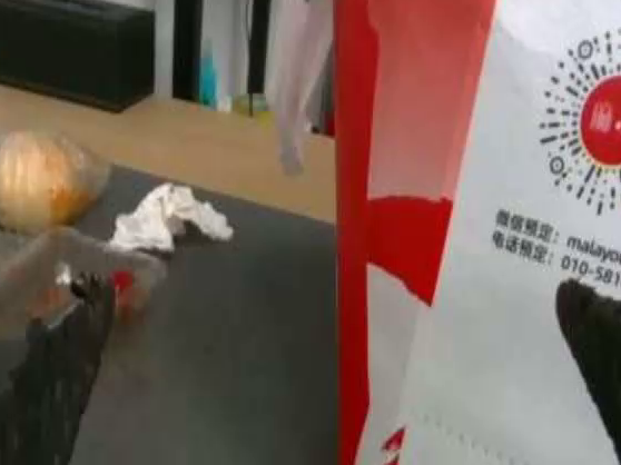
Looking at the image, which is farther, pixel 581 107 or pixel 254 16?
pixel 254 16

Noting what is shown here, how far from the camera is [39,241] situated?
0.41 meters

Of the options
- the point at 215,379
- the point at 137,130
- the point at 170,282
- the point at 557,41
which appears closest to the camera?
the point at 557,41

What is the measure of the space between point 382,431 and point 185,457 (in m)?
0.14

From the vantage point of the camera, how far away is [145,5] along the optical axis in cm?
100.7

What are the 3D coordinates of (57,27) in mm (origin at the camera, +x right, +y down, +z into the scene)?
(-348, -210, 751)

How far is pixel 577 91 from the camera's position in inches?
7.26

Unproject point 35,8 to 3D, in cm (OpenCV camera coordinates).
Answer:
(-37.8, -23.0, 75.0)

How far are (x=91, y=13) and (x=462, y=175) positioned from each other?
27.12 inches

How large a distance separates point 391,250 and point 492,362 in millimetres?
52

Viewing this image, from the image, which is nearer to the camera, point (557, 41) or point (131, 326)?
point (557, 41)

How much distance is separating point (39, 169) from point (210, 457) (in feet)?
0.91

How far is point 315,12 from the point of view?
0.27 meters

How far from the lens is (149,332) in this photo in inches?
16.13

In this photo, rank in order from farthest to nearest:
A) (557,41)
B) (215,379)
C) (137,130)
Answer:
(137,130)
(215,379)
(557,41)

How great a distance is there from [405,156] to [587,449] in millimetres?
107

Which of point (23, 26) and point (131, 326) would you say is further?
point (23, 26)

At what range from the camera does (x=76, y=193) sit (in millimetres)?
499

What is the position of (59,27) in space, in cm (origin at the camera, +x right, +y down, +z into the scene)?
(-34.5, -21.0, 75.1)

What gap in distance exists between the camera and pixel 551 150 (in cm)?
18.9

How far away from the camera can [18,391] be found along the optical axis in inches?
3.47

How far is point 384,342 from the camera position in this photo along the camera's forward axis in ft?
0.75

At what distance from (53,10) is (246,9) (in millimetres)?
820
